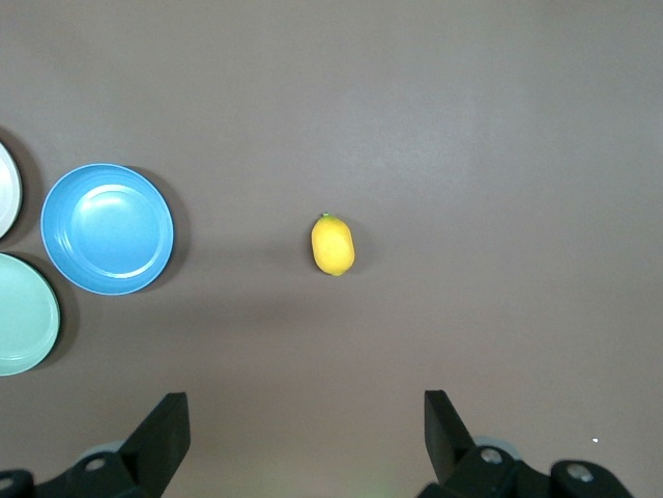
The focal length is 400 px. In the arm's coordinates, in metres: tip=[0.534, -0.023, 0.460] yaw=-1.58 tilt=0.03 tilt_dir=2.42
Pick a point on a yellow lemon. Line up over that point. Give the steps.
Yellow lemon: pixel (329, 233)
Where the gripper would land: (329, 252)
Gap right in the picture ≈ 0.001 m
Gap up in the picture ≈ 0.025 m
Picture right, in the arm's axes = (cos(yaw), sin(yaw)) = (cos(-1.58), sin(-1.58)) = (-0.009, -1.000)
Picture up, in the arm's axes = (-sin(yaw), cos(yaw)) = (1.000, -0.009)
Move = gap right * picture right + gap up * picture up = 0.001 * (-0.009, -1.000) + 0.025 * (1.000, -0.009) = (0.025, -0.001) m
New position = tip + move = (0.534, -0.023) + (0.025, -0.001) = (0.559, -0.024) m
Length of the move = sqrt(0.025^2 + (-0.001)^2) = 0.025 m
Lined up before moving (within 0.02 m)? 0.025 >= 0.02, so no
